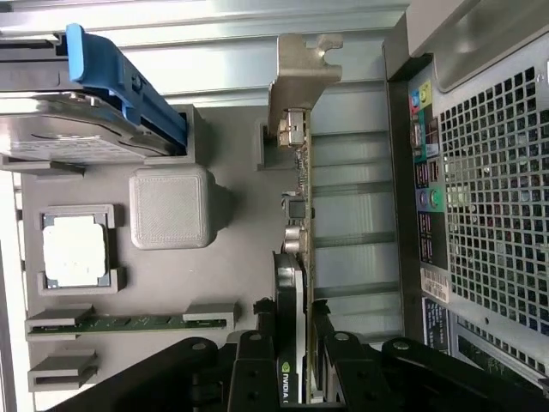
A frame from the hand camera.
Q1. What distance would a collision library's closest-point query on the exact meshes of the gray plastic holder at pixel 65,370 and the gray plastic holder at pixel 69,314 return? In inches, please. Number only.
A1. 0.7

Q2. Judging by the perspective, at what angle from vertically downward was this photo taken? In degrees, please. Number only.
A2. 2

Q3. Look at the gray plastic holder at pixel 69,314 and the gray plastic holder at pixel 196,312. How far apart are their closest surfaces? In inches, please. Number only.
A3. 2.8

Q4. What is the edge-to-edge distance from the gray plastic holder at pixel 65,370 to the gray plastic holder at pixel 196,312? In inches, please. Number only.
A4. 3.1

